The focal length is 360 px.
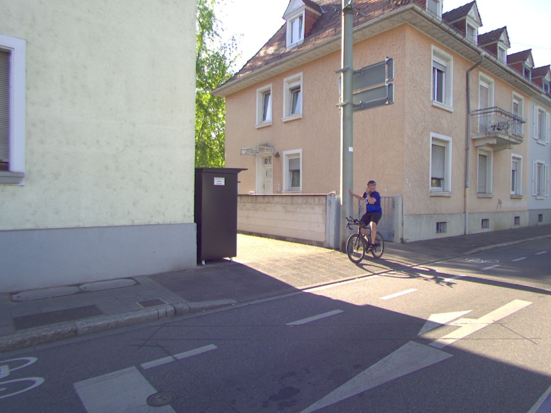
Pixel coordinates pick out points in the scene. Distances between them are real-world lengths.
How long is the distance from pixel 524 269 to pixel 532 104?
16457 mm

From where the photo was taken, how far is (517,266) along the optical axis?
326 inches

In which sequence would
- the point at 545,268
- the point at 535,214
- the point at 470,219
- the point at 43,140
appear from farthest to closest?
the point at 535,214 > the point at 470,219 > the point at 545,268 > the point at 43,140

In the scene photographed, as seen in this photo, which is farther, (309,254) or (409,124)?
(409,124)

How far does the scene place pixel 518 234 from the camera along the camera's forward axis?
47.5 feet

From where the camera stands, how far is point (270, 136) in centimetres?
1766

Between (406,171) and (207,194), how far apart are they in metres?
7.52

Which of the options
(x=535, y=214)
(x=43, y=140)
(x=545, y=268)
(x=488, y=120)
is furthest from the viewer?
(x=535, y=214)

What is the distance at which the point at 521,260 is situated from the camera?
916 centimetres

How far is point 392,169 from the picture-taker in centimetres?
1239

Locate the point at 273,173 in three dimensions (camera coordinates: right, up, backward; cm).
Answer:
(-12, 156, -1758)

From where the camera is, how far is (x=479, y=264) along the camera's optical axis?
8.51 m

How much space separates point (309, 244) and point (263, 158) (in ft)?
29.9

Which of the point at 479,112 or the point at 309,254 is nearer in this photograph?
the point at 309,254

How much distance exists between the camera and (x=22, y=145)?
550 cm

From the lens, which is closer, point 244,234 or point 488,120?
point 244,234

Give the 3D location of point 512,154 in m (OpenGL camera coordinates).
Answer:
(12.10, 2.57, -18.07)

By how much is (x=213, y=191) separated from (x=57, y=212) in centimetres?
280

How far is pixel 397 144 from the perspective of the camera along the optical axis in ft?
40.0

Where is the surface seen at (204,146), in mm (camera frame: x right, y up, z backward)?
(-5429, 4387, -27684)

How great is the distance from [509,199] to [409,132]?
950 cm

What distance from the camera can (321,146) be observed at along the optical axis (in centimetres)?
1498

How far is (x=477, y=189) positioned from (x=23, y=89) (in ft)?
53.0
